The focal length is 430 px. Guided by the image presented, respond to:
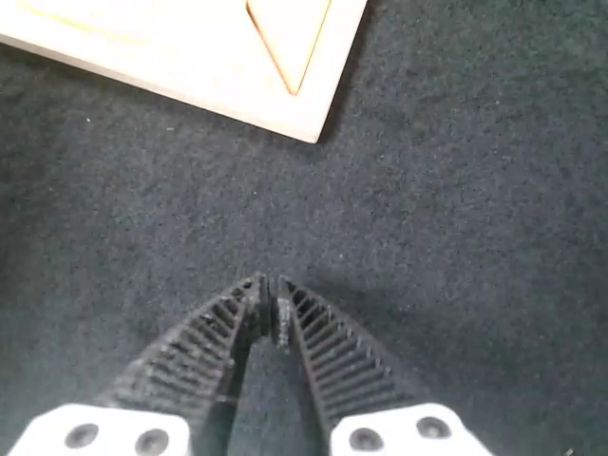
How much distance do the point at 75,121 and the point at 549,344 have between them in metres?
0.16

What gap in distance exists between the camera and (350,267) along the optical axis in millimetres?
134

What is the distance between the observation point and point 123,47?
5.48 inches

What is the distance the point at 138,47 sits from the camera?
139 mm

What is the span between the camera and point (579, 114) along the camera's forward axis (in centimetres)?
13.7

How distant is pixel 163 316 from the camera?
0.13 meters

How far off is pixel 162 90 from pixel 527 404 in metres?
0.15

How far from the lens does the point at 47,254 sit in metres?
0.14

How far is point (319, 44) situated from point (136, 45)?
5.9 cm

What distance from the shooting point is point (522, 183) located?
13.5cm

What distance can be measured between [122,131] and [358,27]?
8.4 cm

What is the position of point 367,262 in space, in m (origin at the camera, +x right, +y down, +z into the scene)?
(0.021, 0.013, 0.134)

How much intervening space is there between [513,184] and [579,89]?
3.8 centimetres

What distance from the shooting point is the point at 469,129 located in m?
0.14

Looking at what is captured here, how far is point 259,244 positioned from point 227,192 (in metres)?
0.02

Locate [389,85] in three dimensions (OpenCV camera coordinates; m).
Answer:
(0.029, -0.044, 0.140)

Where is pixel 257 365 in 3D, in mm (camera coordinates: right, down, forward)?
(-13, 44, 132)

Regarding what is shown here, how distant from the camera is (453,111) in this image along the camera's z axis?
138 millimetres
